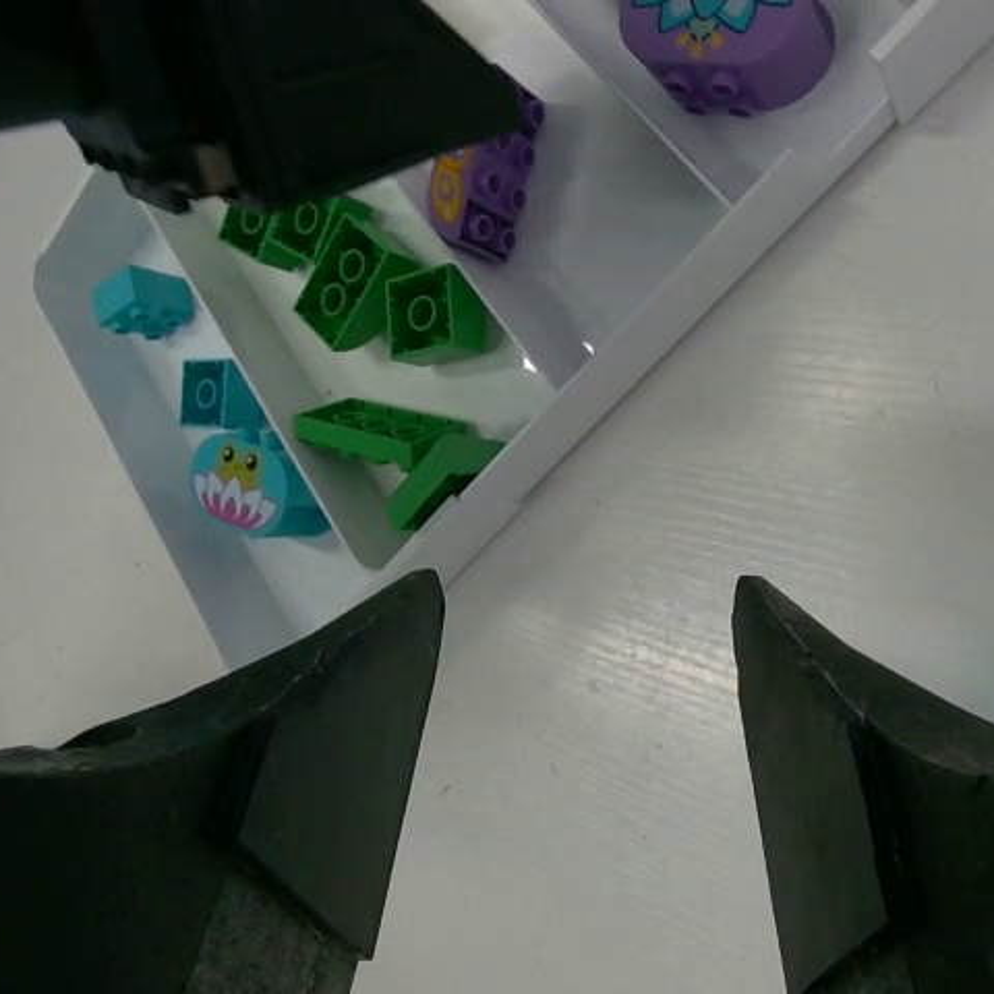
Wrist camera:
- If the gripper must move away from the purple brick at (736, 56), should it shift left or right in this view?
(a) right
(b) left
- b
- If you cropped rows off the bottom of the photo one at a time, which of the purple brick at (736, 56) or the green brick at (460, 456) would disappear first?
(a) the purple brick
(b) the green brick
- b
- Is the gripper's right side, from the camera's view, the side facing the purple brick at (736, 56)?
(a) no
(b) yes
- b
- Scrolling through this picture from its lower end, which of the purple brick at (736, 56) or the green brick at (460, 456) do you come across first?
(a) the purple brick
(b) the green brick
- b
